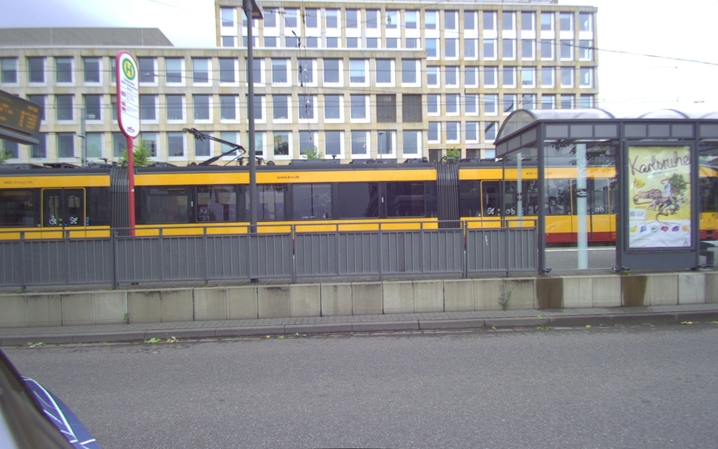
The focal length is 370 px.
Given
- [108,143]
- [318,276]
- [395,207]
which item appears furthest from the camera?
[108,143]

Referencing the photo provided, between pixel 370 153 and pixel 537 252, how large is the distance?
34214 mm

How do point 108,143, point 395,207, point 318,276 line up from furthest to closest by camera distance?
point 108,143
point 395,207
point 318,276

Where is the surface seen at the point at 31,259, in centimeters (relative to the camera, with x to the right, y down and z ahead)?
(-502, 55, 583)

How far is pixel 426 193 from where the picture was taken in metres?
16.3

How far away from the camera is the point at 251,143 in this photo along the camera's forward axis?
6.16 m

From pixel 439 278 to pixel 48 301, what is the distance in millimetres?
6082

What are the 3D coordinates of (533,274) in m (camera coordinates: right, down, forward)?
(3.05, 0.84, 6.33)

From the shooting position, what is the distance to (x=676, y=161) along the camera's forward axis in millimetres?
6396

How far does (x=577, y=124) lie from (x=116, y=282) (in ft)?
25.9

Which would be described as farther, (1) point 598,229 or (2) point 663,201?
(1) point 598,229

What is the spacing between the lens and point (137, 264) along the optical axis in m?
5.90

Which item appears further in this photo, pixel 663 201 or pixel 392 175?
pixel 392 175

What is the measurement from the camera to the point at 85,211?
1351 cm

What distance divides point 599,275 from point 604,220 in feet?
32.8

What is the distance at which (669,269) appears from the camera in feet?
21.1

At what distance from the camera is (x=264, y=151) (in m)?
39.1

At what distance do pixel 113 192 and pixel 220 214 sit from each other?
3.87 meters

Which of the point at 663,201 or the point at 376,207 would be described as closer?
the point at 663,201

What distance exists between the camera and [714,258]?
6.54m

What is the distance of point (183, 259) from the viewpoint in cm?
598

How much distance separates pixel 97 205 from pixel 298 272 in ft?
36.9

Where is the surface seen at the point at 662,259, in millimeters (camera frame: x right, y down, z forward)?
(5261, 594, 6341)
